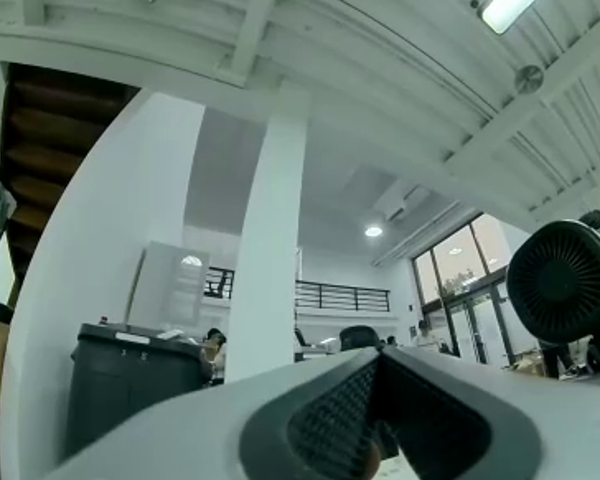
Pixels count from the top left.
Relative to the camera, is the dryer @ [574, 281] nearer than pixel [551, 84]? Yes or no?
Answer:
yes
